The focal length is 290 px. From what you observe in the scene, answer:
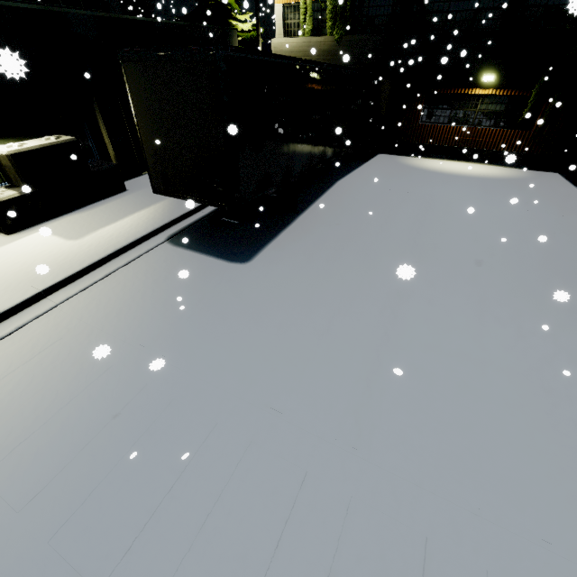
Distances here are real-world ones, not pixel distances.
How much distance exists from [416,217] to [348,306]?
514cm

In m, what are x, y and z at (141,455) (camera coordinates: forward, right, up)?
(3.79, -1.93, -2.20)

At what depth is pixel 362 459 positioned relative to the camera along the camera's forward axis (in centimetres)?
374

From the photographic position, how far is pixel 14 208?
7.98 m

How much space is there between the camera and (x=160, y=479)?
3.57m

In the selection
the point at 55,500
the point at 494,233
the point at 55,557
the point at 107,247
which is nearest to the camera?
the point at 55,557

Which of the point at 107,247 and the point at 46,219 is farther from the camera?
the point at 46,219

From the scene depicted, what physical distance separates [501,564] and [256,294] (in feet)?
17.2

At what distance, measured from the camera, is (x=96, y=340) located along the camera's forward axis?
537 cm

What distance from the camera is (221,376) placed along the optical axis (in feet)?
15.5

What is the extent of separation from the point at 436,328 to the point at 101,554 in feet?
19.0

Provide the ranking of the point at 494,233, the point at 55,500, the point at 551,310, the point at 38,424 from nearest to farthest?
the point at 55,500
the point at 38,424
the point at 551,310
the point at 494,233

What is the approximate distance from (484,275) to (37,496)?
885cm

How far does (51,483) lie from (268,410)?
278 cm

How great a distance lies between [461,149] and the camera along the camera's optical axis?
16.5 m

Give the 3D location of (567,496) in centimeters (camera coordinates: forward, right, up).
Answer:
(341, 330, -245)

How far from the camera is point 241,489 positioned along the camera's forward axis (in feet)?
11.4

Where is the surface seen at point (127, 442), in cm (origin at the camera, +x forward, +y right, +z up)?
(393, -219, -209)

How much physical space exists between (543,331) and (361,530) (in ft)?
16.3

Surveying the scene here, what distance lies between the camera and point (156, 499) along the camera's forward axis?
341 centimetres

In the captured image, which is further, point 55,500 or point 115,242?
point 115,242

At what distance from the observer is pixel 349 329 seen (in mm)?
5523
